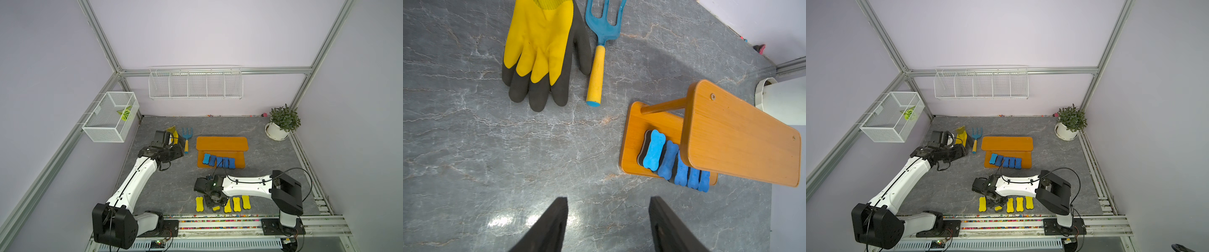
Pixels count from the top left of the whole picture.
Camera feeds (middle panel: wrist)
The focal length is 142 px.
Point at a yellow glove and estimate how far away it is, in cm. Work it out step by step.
Position in the image: (542, 50)
Edge pixels: (503, 56), (592, 56)
Size in the image = 592 - 503 = 89 px
Physical size: about 12.8 cm
Distance = focal length * physical size / size in the image = 142 * 12.8 / 89 = 20.4 cm
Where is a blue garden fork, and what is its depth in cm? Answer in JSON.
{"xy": [599, 43], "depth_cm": 25.7}
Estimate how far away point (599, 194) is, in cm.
25.8
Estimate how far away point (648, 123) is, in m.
0.296
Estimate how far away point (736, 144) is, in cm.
18.1
